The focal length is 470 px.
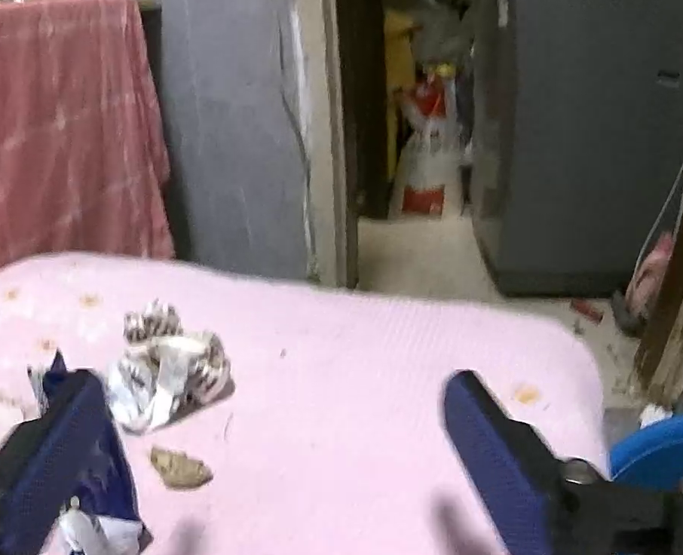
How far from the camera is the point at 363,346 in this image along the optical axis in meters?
0.254

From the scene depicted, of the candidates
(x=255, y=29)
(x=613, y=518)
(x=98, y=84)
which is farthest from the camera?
(x=255, y=29)

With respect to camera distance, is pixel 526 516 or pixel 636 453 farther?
pixel 636 453

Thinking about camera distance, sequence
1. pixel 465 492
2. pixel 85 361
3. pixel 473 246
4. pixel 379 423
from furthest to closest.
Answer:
pixel 473 246
pixel 85 361
pixel 379 423
pixel 465 492

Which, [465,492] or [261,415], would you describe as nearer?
[465,492]

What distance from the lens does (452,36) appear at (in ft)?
4.580

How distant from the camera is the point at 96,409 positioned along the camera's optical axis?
96 millimetres

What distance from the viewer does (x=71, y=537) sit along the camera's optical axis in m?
0.111

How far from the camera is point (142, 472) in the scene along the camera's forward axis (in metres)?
0.175

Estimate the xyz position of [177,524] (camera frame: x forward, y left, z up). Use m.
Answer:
(0.154, 0.059, -0.097)

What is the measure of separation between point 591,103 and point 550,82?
0.109 meters

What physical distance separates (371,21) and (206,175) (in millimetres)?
898

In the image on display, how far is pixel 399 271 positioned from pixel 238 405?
1.120m

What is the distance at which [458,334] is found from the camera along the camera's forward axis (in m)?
0.260

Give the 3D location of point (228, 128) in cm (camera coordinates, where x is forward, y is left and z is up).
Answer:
(66.2, 16.7, 22.5)

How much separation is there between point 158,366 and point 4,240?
29.2 cm

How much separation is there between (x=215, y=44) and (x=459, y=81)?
1033 millimetres

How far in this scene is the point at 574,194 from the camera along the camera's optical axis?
97.1 cm

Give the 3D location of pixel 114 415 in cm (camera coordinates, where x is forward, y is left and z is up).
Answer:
(20.1, 10.9, -7.0)

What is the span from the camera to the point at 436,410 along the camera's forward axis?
20.6 cm

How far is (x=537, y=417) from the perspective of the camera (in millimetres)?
195

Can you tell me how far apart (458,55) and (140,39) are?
1.186m

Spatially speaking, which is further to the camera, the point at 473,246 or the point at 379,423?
the point at 473,246
